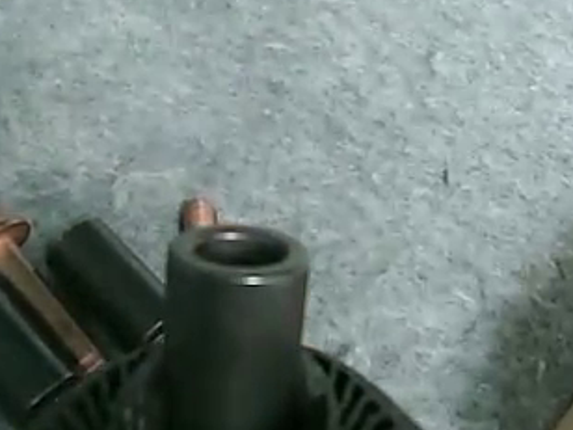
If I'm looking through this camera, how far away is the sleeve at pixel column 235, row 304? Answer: About 11.1cm
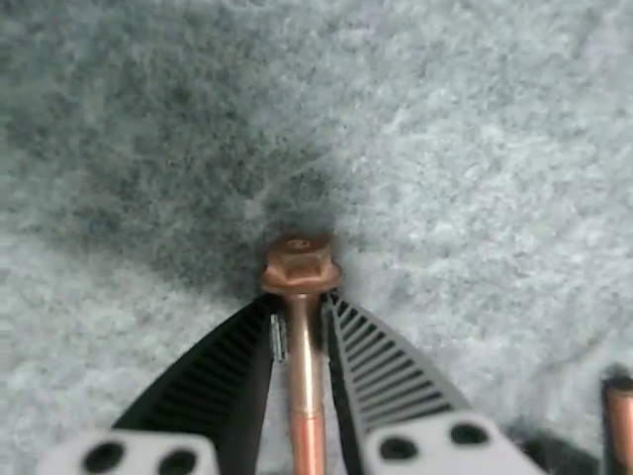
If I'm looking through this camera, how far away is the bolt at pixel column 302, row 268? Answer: About 10.4cm
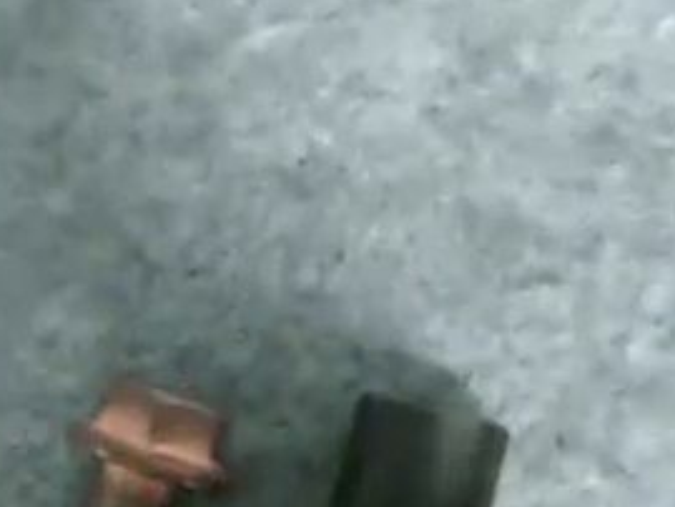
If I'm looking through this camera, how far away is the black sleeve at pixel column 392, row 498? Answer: About 11.9cm
